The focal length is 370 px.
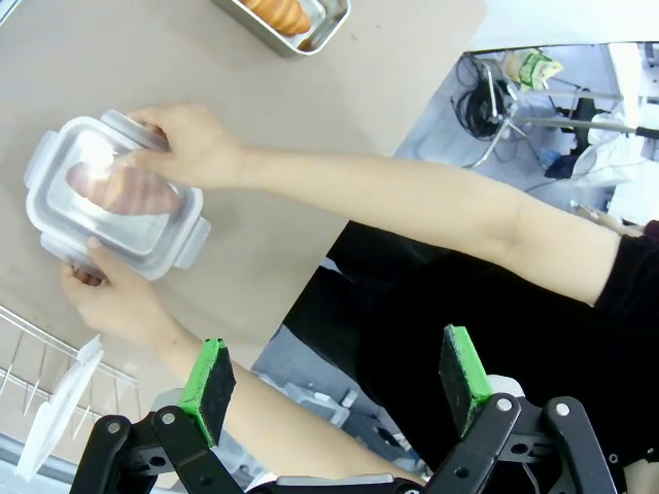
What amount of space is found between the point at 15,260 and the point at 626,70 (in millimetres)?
2196

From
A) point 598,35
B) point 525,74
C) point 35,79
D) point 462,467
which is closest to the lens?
point 462,467

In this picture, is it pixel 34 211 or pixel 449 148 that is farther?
pixel 449 148

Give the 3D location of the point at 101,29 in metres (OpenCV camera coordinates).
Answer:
(-0.277, -0.276, 0.334)

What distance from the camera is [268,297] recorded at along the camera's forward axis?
1.862 ft

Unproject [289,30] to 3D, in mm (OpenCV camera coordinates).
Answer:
(-54, -308, 445)

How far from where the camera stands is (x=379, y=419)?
7.322 feet

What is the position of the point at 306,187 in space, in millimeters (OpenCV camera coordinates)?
(-21, -62, 334)

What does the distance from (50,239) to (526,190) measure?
2762 mm

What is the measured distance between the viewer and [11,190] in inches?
12.99

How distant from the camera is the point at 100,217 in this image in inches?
15.94

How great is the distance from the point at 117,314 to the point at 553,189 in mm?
3090

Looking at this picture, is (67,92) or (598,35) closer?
(67,92)

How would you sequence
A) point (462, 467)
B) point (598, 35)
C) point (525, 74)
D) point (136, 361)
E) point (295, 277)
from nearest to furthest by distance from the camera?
point (462, 467) < point (136, 361) < point (295, 277) < point (598, 35) < point (525, 74)

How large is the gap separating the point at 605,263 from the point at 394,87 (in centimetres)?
44.0

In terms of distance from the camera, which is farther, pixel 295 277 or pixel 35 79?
pixel 295 277

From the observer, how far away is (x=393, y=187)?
325mm

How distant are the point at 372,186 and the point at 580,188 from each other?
3447 millimetres

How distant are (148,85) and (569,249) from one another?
0.503m

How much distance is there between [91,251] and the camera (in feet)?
1.113

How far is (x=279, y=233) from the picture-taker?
548mm

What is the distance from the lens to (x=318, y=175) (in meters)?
0.329

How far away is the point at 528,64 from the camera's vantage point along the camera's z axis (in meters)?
1.671
